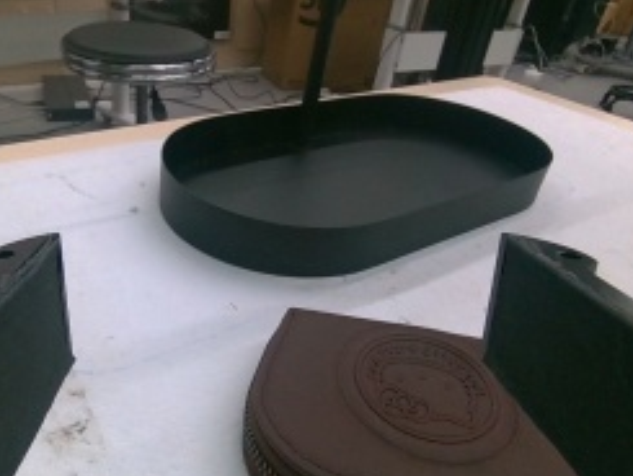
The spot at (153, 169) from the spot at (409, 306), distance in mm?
About 192mm apart.
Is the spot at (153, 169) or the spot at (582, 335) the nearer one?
Should be the spot at (582, 335).
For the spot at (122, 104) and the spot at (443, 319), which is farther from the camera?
That would be the spot at (122, 104).
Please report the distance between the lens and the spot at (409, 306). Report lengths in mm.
The depth is 282mm.
